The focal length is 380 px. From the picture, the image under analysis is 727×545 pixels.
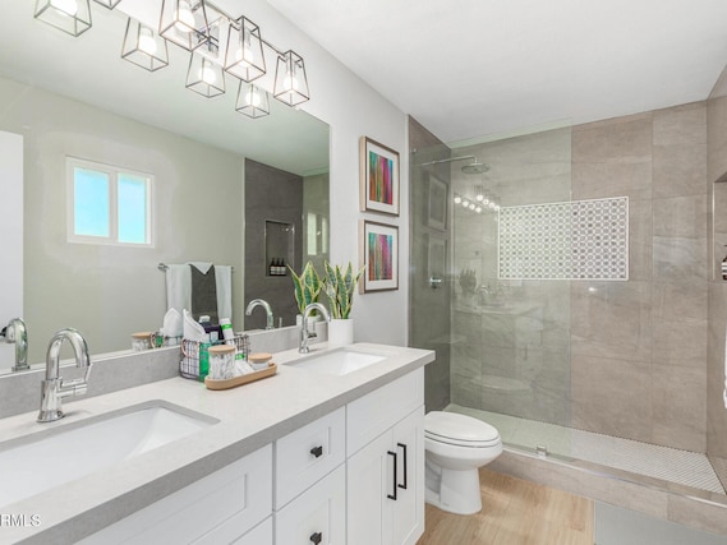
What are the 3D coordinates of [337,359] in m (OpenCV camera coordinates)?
(-0.13, 0.43, 1.88)

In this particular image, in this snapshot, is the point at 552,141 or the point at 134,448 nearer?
the point at 134,448

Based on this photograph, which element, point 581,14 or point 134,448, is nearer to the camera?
point 134,448

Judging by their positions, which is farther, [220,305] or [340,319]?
[340,319]

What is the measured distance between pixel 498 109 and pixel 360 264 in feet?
5.09

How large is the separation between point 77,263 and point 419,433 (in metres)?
1.47

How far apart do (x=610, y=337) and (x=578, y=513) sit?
4.33 ft

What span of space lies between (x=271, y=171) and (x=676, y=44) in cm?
212

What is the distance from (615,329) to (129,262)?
311cm

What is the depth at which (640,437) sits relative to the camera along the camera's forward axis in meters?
2.75

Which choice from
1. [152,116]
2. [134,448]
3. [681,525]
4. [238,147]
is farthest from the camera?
[681,525]

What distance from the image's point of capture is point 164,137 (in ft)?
4.37

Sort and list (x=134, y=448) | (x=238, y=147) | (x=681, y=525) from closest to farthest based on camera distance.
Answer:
(x=134, y=448)
(x=238, y=147)
(x=681, y=525)

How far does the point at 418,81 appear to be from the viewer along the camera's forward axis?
7.65 ft

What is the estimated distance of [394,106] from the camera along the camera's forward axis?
2646 mm

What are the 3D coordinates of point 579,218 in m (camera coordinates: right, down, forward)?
(1.66, -0.41, 2.97)

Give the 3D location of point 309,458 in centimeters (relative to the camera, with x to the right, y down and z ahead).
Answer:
(-15, 52, 107)

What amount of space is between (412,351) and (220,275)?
0.93 metres

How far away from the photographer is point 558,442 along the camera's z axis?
2529 mm

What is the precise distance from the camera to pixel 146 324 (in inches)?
50.4

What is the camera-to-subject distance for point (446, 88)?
2.42 metres

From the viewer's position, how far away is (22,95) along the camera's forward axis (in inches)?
39.3

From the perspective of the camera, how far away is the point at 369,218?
236 centimetres
